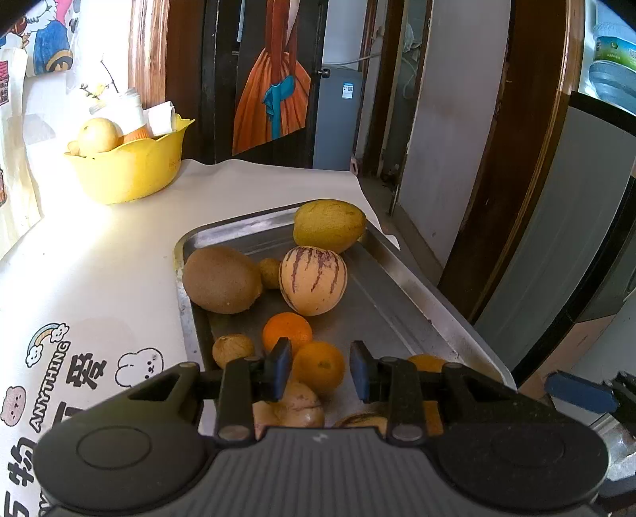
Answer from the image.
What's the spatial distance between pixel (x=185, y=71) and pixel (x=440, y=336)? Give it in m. ~0.646 metres.
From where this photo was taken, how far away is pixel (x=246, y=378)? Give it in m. ~0.087 metres.
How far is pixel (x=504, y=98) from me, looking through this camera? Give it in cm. ~61.8 centimetres.
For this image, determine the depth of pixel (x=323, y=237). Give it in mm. ~261 millimetres.
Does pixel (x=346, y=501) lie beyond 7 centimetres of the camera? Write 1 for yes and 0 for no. 0
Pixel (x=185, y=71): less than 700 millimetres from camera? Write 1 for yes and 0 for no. 1
